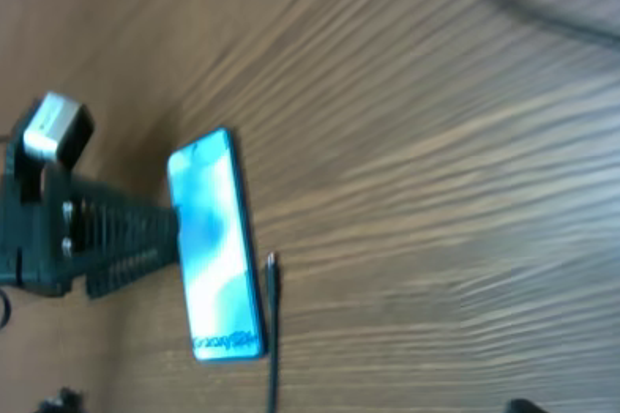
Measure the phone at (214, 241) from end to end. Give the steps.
Actual span ≈ 15.7 cm
Endpoints: (200, 139), (232, 359)
Apparent span = √((232 − 200)² + (359 − 139)²) = 222 px
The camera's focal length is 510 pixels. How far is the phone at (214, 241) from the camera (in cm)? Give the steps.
Distance from the camera = focal length × actual span ÷ apparent span = 510 × 15.7 ÷ 222 = 36.1 cm
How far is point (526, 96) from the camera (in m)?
0.226
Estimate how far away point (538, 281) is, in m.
0.224
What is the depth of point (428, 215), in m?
0.258
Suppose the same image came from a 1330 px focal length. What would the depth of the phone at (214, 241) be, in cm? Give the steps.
Distance from the camera = focal length × actual span ÷ apparent span = 1330 × 15.7 ÷ 222 = 94.1 cm
